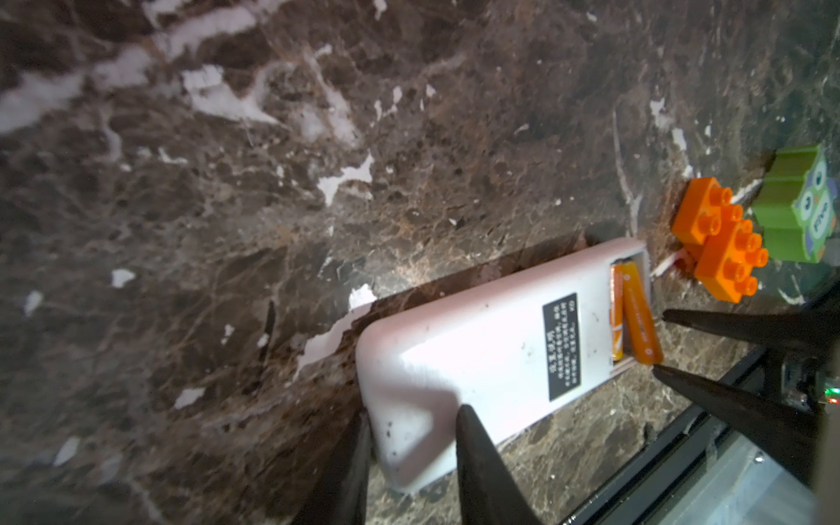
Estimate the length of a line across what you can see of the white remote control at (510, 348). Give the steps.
True size: about 5.3 cm
Endpoints: (487, 282), (536, 422)
Apparent size = sqrt((536 - 487)^2 + (422 - 282)^2) = 148 px
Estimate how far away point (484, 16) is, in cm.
10.4
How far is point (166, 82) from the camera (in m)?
0.072
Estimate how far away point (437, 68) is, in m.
0.099
